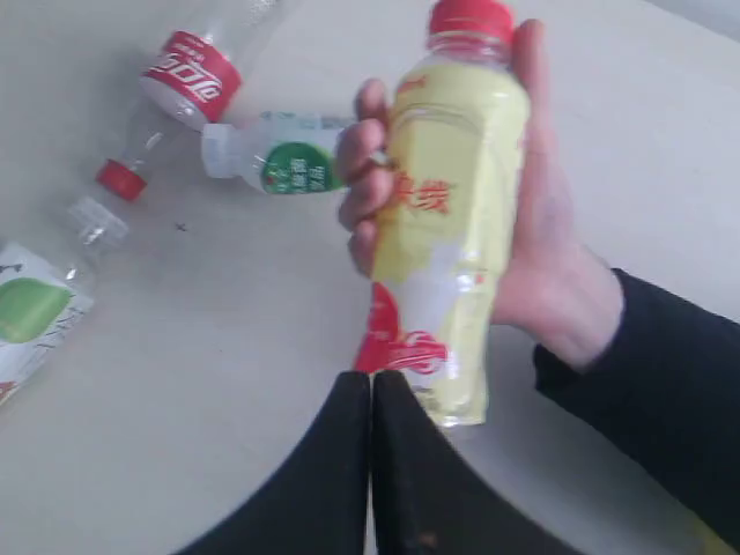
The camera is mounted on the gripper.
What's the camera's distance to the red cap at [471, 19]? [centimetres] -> 23.8
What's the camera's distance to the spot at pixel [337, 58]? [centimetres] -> 49.5
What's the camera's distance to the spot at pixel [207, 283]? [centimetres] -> 44.9
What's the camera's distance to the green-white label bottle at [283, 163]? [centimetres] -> 40.0
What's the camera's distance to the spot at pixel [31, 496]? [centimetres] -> 40.7
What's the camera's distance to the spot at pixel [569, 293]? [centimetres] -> 28.4
